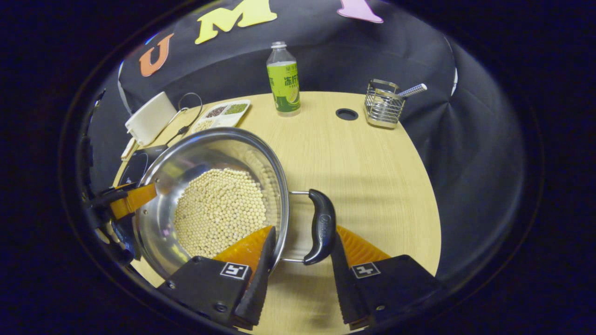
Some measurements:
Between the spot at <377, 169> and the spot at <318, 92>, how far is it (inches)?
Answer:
~14 inches
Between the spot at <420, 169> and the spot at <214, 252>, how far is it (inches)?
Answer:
~15 inches
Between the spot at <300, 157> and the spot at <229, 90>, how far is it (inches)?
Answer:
~21 inches
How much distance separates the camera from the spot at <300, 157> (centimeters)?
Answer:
Estimated at 26 centimeters.
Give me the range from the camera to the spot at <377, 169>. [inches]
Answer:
That's 9 inches.
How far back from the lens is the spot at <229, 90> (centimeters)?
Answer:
I'd say 50 centimeters.
